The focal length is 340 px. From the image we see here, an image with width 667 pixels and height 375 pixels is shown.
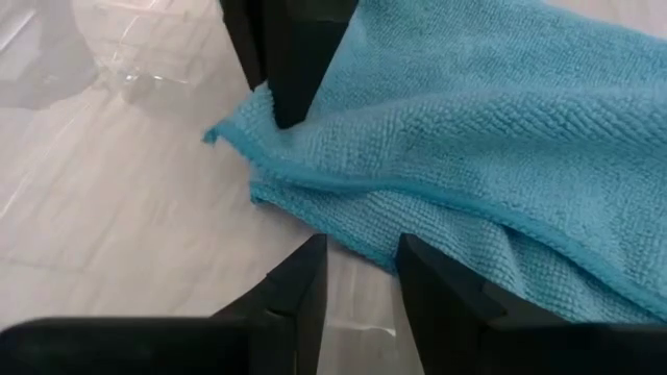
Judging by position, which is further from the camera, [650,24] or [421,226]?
[650,24]

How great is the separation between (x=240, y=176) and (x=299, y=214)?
29 mm

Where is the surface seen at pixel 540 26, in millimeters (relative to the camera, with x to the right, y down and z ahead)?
(91, -72, 148)

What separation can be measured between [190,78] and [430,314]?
13.5cm

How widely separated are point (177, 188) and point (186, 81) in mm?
53

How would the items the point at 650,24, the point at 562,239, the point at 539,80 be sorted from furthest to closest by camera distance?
the point at 650,24 → the point at 539,80 → the point at 562,239

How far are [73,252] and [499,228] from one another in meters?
0.14

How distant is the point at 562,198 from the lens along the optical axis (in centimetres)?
11.5

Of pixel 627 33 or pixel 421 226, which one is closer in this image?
pixel 421 226

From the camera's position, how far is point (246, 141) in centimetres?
11.2

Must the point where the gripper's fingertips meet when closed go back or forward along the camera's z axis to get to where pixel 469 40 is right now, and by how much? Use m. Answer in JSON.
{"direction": "forward", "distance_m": 0.038}

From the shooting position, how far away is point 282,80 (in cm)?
11.1

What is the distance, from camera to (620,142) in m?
0.11

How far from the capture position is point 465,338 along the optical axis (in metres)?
0.07

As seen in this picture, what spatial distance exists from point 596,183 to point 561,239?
0.03 metres

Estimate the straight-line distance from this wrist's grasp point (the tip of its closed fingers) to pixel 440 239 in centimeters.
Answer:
2.4

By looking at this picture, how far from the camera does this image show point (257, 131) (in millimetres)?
114

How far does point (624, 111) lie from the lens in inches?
4.32

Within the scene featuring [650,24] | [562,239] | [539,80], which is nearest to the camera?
[562,239]

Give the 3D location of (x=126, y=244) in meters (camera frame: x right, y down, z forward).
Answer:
(-0.070, 0.019, 0.113)

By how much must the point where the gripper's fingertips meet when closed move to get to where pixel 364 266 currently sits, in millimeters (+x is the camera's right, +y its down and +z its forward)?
(-1, 6, 0)

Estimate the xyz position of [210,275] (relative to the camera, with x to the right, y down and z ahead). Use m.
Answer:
(-0.040, 0.028, 0.108)

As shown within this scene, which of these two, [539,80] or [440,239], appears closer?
[440,239]

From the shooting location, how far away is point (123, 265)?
0.11m

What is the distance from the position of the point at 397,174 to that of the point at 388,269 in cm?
3.3

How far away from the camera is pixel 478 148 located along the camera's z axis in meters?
0.12

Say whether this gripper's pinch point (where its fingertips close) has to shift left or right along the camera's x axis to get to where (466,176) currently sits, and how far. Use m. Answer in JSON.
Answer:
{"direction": "right", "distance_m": 0.035}
